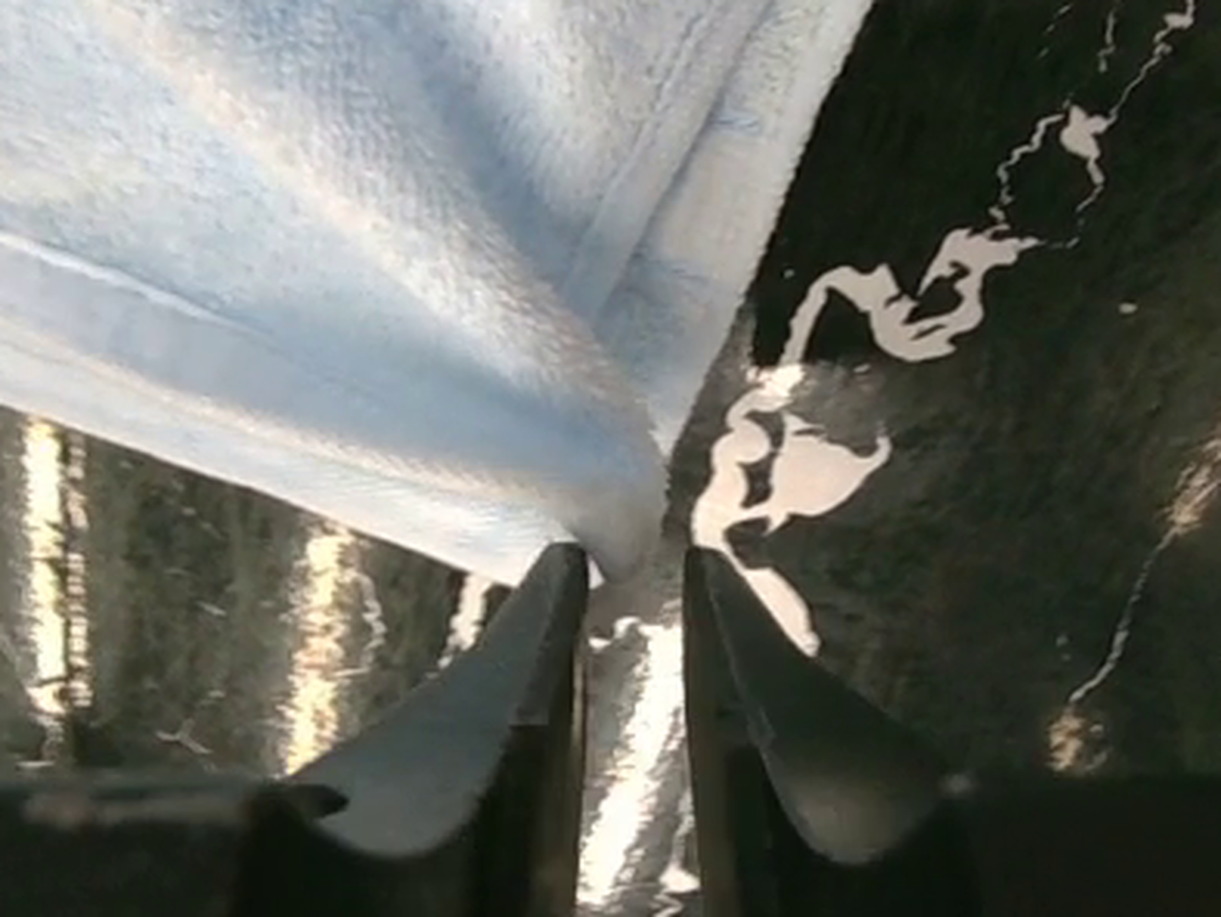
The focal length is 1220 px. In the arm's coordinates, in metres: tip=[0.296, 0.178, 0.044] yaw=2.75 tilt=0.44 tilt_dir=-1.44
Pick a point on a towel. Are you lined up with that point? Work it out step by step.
Towel: pixel (280, 75)
Going straight down, the gripper lands at: (661, 505)
Error right in the picture ≈ -0.045 m
Error up in the picture ≈ 0.056 m
Picture right, in the arm's axes = (cos(yaw), sin(yaw)) = (cos(2.75), sin(2.75)) = (-0.924, 0.382)
Picture up, in the arm's axes = (-sin(yaw), cos(yaw)) = (-0.382, -0.924)
Move = error right × picture right + error up × picture up = -0.045 × (-0.924, 0.382) + 0.056 × (-0.382, -0.924) = (0.020, -0.069) m
New position = tip + move = (0.296, 0.178) + (0.020, -0.069) = (0.316, 0.109) m
Length of the move = √(0.020² + (-0.069)²) = 0.072 m
Lined up (within 0.02 m)? 0.072 ≥ 0.02, so no
